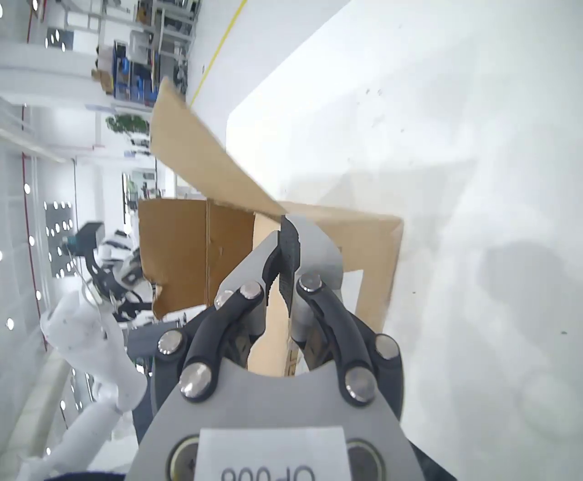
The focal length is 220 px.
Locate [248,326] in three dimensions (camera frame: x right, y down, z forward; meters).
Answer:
(-0.013, 0.036, 0.083)

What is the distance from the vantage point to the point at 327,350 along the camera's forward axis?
7.3 centimetres

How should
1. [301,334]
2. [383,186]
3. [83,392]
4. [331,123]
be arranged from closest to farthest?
[301,334], [383,186], [331,123], [83,392]

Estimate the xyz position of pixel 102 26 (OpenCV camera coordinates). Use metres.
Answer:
(-3.668, -4.291, 4.045)

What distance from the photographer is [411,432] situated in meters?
0.249

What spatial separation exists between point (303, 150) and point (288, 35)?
158.3 cm

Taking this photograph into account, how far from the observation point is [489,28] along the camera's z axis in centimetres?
16.3

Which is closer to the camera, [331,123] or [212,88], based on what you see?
[331,123]

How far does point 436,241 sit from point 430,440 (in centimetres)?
23.6

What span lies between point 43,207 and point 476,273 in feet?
26.833

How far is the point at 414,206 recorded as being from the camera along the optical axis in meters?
0.241

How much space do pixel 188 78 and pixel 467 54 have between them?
5393 mm

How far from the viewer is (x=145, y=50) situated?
13.500 ft

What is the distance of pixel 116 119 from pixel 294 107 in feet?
22.214

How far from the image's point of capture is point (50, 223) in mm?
5417

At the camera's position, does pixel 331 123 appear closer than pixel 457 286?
No

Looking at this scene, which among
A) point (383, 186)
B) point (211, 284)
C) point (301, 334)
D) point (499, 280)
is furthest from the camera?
point (211, 284)

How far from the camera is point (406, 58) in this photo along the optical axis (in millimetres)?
233

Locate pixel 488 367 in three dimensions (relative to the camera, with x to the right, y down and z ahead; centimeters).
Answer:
(19.7, 12.7, 18.4)

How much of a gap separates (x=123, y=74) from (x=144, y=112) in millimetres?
845

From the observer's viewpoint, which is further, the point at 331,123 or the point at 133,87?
the point at 133,87

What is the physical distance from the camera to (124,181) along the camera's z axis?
19.388 feet

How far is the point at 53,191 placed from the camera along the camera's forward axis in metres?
5.432
